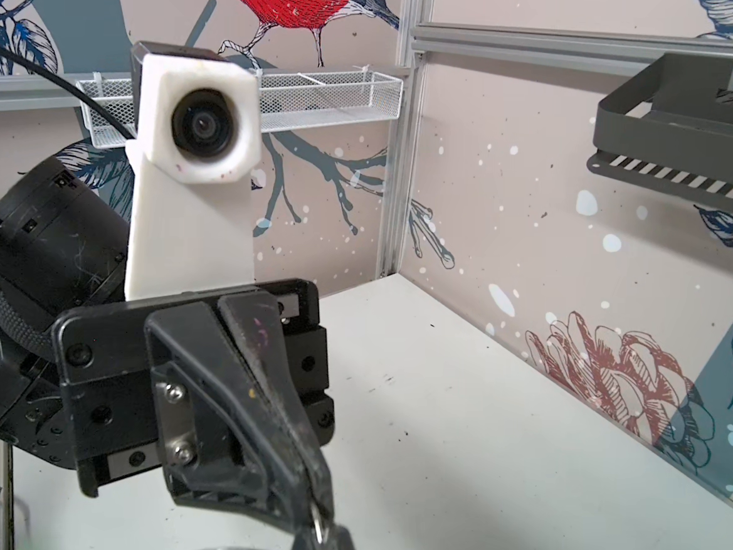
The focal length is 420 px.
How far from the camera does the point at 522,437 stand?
57.5cm

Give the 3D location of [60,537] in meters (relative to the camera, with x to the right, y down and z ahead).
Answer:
(-0.321, 0.257, 0.395)

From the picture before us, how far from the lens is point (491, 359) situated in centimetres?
70.7

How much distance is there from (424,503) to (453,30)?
2.078 ft

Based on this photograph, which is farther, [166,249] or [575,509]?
[575,509]

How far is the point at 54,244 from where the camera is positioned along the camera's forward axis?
178 mm

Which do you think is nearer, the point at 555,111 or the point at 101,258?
the point at 101,258

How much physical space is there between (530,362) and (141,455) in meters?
0.701

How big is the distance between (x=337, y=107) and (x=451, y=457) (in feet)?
1.689

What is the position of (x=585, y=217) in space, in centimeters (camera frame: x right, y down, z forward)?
(30.2, -7.3, 63.6)

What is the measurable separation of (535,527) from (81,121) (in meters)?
0.716

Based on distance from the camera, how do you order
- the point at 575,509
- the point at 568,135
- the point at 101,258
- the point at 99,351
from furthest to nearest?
the point at 568,135 > the point at 575,509 > the point at 101,258 > the point at 99,351

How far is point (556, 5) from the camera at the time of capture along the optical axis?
0.605 metres

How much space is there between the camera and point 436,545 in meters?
0.439

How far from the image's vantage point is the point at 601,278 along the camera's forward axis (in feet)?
2.080

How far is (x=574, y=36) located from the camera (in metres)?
0.559

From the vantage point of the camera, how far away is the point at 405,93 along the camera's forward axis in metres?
0.803
